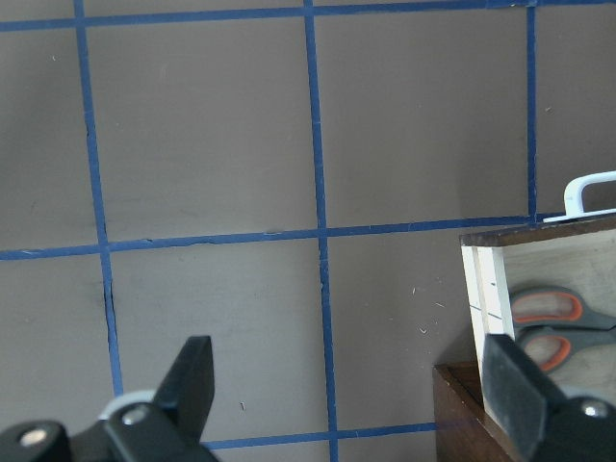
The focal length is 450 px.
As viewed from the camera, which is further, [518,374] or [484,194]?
[484,194]

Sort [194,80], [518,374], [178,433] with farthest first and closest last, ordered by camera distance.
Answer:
[194,80] → [518,374] → [178,433]

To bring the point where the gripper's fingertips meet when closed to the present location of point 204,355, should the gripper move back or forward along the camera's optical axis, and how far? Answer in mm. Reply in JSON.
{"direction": "back", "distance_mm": 28}

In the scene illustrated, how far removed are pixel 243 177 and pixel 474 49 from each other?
0.29 meters

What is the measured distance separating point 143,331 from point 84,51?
304 millimetres

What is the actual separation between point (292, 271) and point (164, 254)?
0.462 ft

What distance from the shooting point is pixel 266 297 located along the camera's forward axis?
50.1 centimetres

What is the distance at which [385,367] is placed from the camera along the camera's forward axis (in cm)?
51.5

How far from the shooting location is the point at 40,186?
18.78 inches

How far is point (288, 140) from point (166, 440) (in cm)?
42.5

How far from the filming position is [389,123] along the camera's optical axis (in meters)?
0.49

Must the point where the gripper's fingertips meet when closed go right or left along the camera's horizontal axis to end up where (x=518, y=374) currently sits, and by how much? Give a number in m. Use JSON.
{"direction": "right", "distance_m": 0.042}

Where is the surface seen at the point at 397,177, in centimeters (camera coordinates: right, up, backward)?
(9.1, 5.7, -49.6)

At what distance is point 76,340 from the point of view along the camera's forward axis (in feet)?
1.62

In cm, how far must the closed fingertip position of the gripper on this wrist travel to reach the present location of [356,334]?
36.2

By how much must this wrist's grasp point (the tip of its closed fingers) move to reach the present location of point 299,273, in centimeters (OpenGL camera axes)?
(-2.9, -1.1, -34.1)

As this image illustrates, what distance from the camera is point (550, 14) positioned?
1.598ft

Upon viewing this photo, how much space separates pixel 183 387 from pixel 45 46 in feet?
1.60

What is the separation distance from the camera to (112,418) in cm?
9.5

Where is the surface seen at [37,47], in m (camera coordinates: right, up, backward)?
(-0.289, 0.189, -0.464)

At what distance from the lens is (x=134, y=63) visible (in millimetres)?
470

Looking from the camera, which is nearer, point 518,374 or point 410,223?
point 518,374

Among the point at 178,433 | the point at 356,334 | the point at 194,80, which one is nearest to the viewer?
the point at 178,433

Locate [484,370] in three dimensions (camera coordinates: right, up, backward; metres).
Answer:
(0.053, -0.044, -0.141)

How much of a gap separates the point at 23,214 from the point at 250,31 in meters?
0.31

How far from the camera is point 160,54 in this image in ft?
1.54
